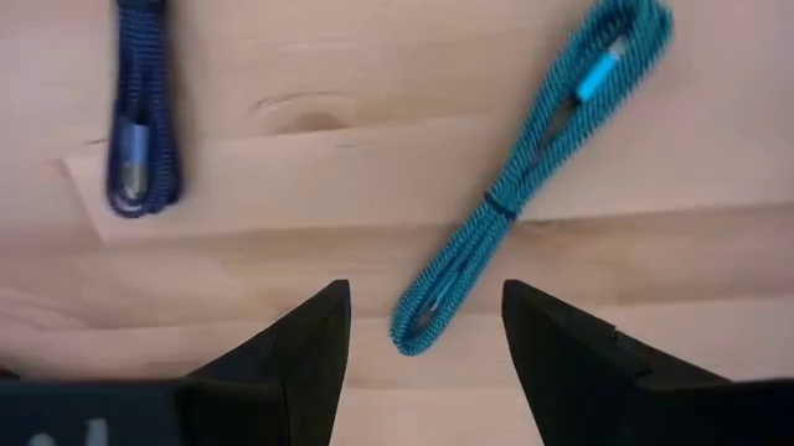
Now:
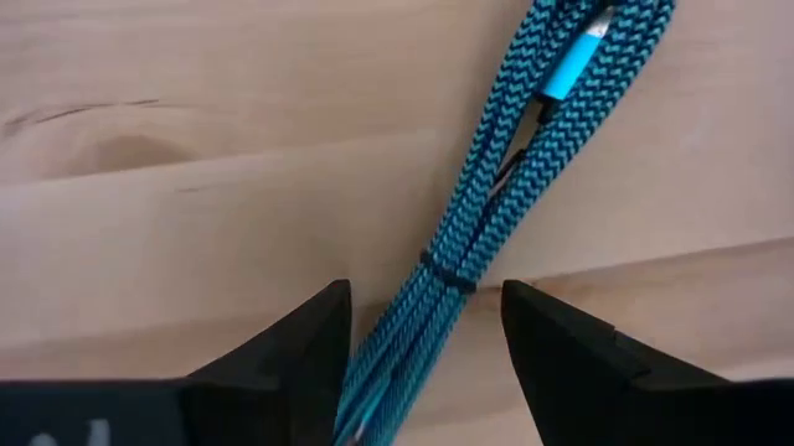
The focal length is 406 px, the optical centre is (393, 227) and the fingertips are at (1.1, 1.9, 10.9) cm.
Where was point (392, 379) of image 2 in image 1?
[458, 273]
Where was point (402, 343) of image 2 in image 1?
[468, 247]
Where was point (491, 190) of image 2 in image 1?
[532, 156]
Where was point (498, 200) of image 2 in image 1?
[536, 163]
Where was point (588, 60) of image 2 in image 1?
[607, 70]
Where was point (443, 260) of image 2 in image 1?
[498, 198]
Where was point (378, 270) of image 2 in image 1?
[457, 200]
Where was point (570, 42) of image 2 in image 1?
[595, 58]
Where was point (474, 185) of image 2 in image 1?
[522, 151]
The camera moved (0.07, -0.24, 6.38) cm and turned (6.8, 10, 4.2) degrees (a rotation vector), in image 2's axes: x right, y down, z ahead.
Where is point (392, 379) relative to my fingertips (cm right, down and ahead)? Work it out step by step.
In image 1: (458, 273)
Lens distortion: small
With the camera's turn undone = (458, 273) rotated by (-6.8, -10, -4.2) degrees = (392, 319)
Parallax in y = 319 - 379 = -60 px
Pixels from centre = 319 - 227 = 92 px
Depth = (focal length * move down - pixels from centre * move ahead) / parallax = (406 * (-0.24) - 92 * 6.38) / (-60) = (-97.44 - 586.96) / (-60) = -684.4 / (-60) = 11.4 cm
Right of the camera = (x - centre x) * depth / focal length = (392 - 393) * 11.4 / 406 = 0.0 cm
Down from the camera = (y - centre y) * depth / focal length = (379 - 227) * 11.4 / 406 = 4.3 cm
Offset = (right, down, depth) - fingertips = (0.0, 4.3, 11.4) - (1.1, 1.9, 10.9) = (-1.1, 2.4, 0.5) cm
Between the fingers? no
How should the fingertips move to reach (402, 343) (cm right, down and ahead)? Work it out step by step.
In image 1: (468, 247)
Lens distortion: small
With the camera's turn undone = (468, 247) rotated by (-6.8, -10, -4.2) degrees = (400, 292)
Parallax in y = 292 - 343 = -51 px
Pixels from centre = 292 - 227 = 65 px
Depth = (focal length * move down - pixels from centre * move ahead) / parallax = (406 * (-0.24) - 65 * 6.38) / (-51) = (-97.44 - 414.7) / (-51) = -512.14 / (-51) = 10.0 cm
Right of the camera = (x - centre x) * depth / focal length = (402 - 393) * 10.0 / 406 = 0.2 cm
Down from the camera = (y - centre y) * depth / focal length = (343 - 227) * 10.0 / 406 = 2.9 cm
Offset = (right, down, depth) - fingertips = (0.2, 2.9, 10.0) - (1.1, 1.9, 10.9) = (-0.9, 1.0, -0.9) cm
Between the fingers? yes
